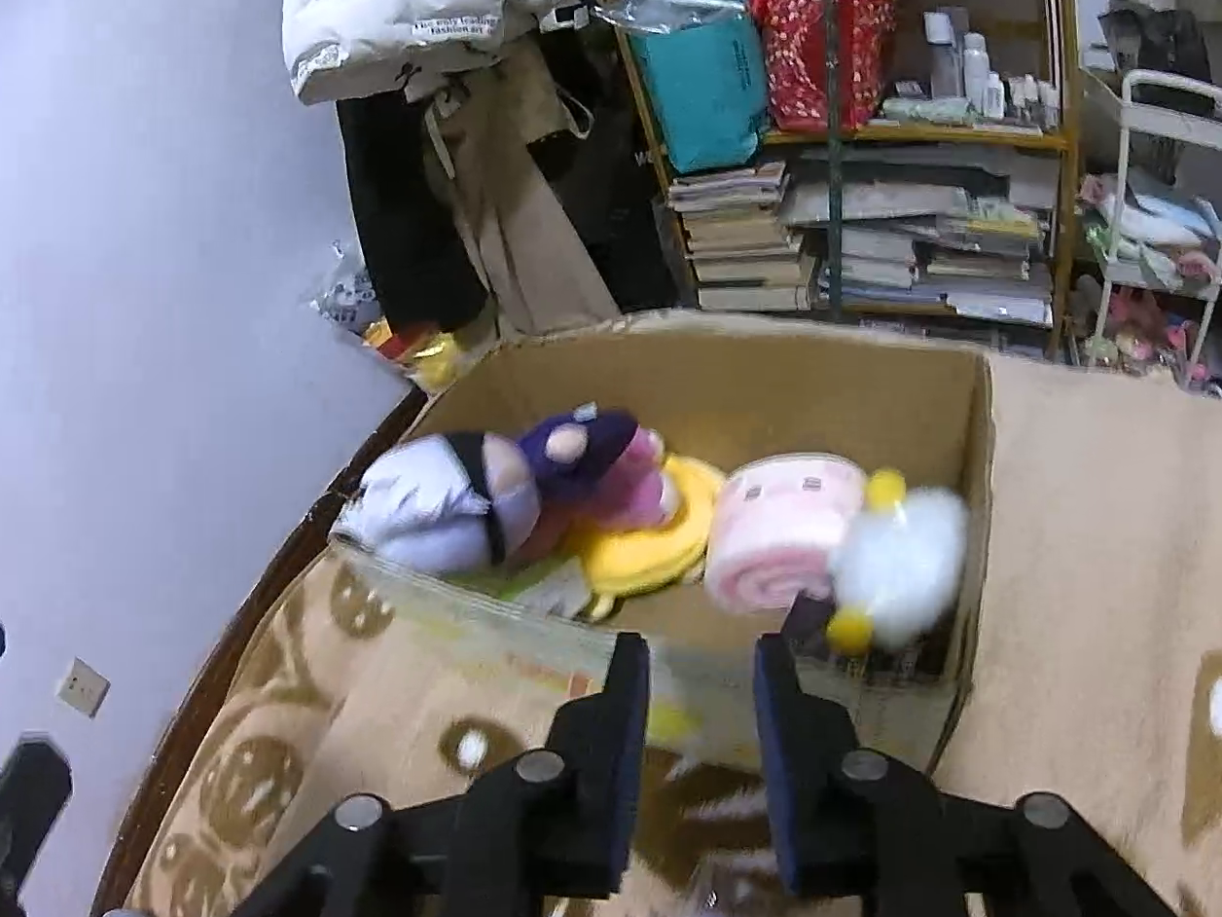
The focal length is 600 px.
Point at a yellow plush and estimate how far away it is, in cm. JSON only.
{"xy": [640, 561], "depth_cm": 27.1}
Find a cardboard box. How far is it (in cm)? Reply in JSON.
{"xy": [732, 389], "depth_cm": 26.9}
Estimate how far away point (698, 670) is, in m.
0.159
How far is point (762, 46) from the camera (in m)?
0.713
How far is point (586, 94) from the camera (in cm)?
90.6
